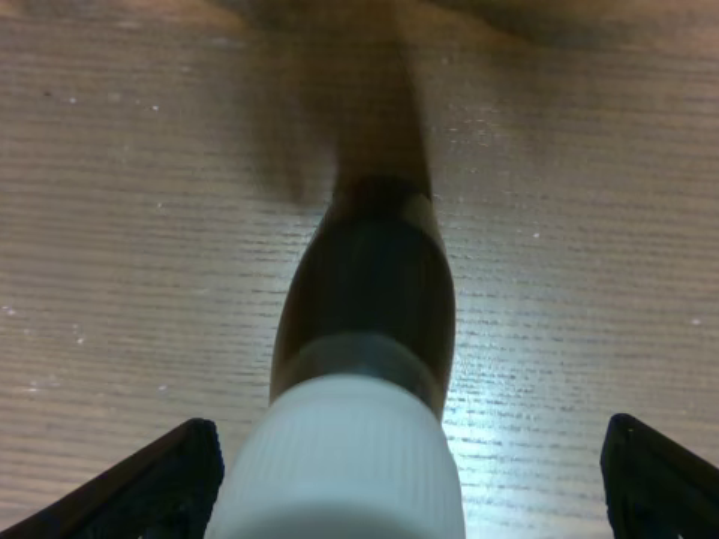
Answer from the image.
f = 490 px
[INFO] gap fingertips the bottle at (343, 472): 0.045 m.
